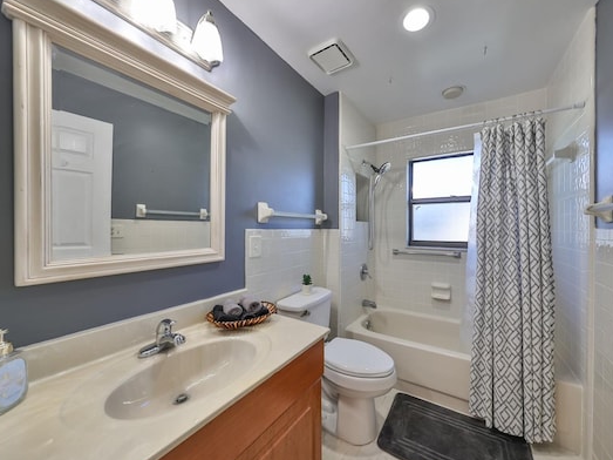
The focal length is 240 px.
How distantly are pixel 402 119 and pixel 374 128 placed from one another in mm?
284

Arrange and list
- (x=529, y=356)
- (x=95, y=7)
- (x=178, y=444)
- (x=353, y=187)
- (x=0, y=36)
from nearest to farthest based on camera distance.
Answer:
1. (x=178, y=444)
2. (x=0, y=36)
3. (x=95, y=7)
4. (x=529, y=356)
5. (x=353, y=187)

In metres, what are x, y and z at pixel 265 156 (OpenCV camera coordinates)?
(-0.22, -0.43, 1.47)

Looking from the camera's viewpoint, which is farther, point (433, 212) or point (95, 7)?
point (433, 212)

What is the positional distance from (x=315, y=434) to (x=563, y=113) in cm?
225

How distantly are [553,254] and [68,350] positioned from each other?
8.32 ft

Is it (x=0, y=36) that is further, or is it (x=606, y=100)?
(x=606, y=100)

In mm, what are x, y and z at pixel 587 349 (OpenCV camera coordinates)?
(1411, 592, 1056)

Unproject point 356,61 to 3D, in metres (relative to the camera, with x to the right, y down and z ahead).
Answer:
(0.35, -1.08, 1.56)

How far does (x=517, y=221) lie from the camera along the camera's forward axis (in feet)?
4.29

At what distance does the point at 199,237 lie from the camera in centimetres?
115

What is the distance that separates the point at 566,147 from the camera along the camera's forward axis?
130 centimetres

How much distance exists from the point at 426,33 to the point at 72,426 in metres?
2.04

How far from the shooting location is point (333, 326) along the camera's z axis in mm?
1871

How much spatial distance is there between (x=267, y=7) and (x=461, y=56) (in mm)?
1174

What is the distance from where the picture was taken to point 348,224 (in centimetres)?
202

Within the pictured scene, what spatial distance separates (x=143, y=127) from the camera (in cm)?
100

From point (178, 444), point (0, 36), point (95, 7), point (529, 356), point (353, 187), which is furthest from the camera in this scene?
point (353, 187)

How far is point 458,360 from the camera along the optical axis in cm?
149

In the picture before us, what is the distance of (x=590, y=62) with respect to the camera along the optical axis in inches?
42.2

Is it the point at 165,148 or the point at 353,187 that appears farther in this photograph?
the point at 353,187

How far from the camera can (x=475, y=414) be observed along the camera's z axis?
4.52 ft

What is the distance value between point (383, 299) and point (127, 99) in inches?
93.7
